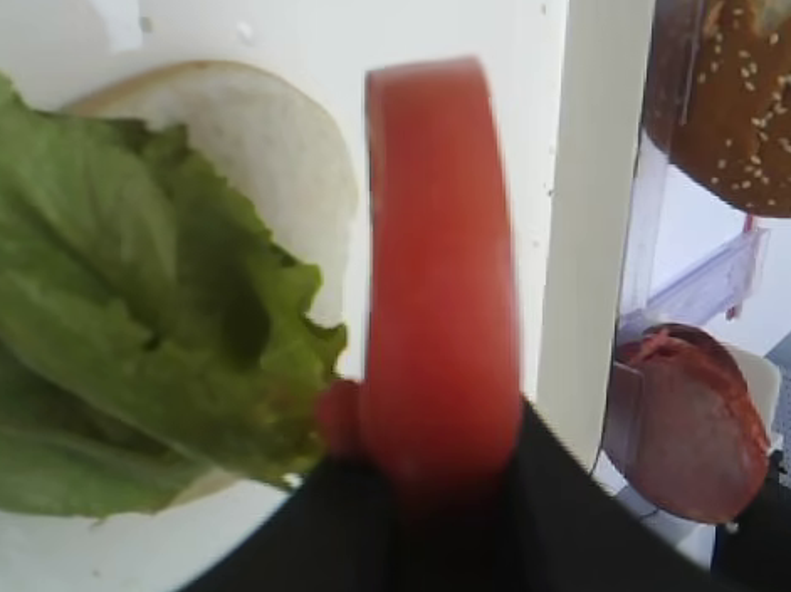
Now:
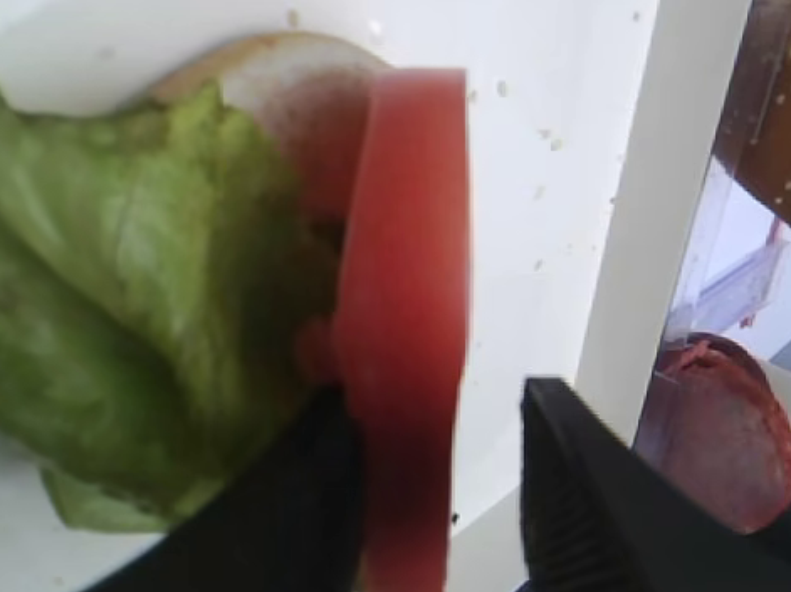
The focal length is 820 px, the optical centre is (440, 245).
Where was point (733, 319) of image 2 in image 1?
[714, 310]
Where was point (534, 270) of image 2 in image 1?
hidden
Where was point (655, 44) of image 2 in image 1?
[571, 36]
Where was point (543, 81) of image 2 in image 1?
hidden
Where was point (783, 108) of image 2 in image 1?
[705, 87]
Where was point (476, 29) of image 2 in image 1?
[360, 30]
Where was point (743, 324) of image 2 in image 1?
[729, 315]
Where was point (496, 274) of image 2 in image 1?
hidden
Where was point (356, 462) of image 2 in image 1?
on the gripper
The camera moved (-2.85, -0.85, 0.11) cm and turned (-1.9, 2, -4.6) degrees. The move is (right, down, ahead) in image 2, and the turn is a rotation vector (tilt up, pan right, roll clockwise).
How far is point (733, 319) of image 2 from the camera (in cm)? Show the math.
Same point in image 1: (714, 310)
Lens distortion: small
Without the rotation = (714, 310) rotated by (1.9, -2, 4.6) degrees = (677, 302)
Shift in x = 677 - 733 = -56 px
Pixels from centre = 677 - 440 = 237 px
Depth = (focal length * move right - pixels from centre * move ahead) / shift = (820 * (-2.85) - 237 * 0.11) / (-56) = (-2337 - 26.07) / (-56) = -2363.07 / (-56) = 42.2 cm
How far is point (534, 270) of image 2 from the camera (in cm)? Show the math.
Same point in image 1: hidden, so can't triangulate
Estimated depth: about 24.8 cm
